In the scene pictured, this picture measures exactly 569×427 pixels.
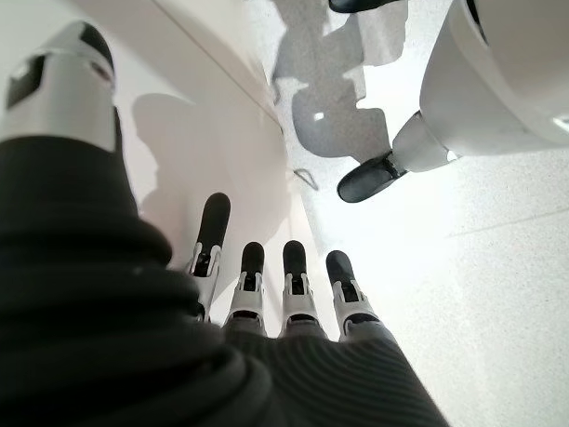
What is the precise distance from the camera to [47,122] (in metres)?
0.057

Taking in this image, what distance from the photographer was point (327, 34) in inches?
23.01

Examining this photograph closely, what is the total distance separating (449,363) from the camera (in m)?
0.611

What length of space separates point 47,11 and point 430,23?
65.5cm

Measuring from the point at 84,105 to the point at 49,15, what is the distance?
0.069m

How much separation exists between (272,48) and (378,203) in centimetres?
38.6

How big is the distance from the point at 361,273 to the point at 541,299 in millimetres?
310

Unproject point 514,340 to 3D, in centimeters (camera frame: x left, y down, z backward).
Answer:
(-41.7, 23.0, -59.8)

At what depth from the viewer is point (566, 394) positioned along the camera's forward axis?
0.592 metres

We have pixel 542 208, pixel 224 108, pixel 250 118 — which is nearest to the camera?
pixel 224 108

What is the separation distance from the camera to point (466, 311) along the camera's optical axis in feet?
1.979

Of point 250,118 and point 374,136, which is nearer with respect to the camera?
point 250,118

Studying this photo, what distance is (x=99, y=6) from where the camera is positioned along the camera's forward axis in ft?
0.407

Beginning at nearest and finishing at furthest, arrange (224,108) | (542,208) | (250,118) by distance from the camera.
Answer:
(224,108), (250,118), (542,208)

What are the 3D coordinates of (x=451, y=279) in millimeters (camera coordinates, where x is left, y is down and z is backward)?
(-314, 123, -601)

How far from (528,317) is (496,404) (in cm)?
17.1

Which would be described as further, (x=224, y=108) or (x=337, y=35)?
(x=337, y=35)

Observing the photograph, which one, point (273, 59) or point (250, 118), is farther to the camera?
point (273, 59)

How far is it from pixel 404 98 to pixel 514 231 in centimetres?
31.5

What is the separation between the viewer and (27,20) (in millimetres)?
89

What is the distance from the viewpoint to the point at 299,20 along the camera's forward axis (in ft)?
1.928

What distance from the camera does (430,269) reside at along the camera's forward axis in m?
0.604

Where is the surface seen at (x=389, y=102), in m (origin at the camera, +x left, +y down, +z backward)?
(-0.204, -0.219, -0.583)
